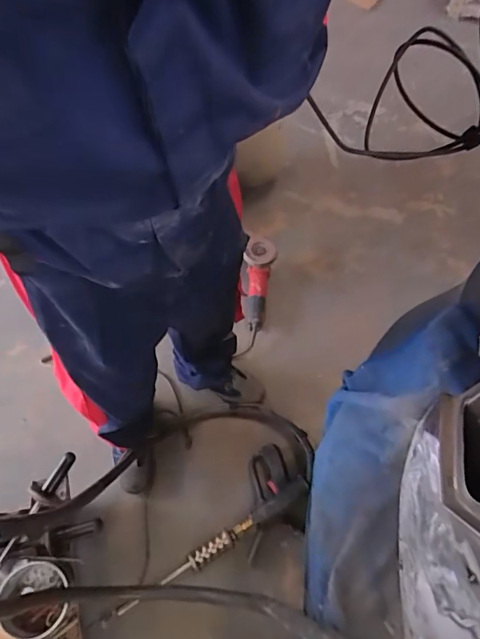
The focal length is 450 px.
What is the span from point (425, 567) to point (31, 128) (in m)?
0.498

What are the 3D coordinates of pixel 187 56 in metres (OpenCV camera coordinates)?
(-0.029, -0.142, 0.245)

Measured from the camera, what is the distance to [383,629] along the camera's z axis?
49.3 centimetres

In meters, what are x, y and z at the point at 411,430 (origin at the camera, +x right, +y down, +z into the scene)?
(0.204, 0.132, 0.539)

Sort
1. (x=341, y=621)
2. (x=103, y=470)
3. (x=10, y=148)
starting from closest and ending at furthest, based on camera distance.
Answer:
(x=10, y=148) < (x=341, y=621) < (x=103, y=470)

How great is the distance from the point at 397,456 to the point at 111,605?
84.6 cm

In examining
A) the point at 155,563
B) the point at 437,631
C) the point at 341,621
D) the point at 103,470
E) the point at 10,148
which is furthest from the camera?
the point at 103,470

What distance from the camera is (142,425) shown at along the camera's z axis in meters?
1.087

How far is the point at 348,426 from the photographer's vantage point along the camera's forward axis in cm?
60.9

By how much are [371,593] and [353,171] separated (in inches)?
61.17

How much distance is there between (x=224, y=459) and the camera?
1.203 metres

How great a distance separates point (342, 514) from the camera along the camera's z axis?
0.559 m

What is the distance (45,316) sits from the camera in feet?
1.891

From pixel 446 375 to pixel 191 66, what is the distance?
395mm

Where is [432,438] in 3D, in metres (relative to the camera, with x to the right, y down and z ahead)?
(0.202, 0.125, 0.477)

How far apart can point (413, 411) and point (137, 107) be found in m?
0.434

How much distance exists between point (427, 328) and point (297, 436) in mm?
691

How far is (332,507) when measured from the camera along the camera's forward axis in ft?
1.877

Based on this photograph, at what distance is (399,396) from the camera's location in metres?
0.541

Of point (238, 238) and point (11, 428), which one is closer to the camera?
point (238, 238)

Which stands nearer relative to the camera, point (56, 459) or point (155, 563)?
point (155, 563)

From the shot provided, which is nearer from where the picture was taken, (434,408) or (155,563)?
(434,408)

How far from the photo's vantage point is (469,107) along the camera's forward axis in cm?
181.3
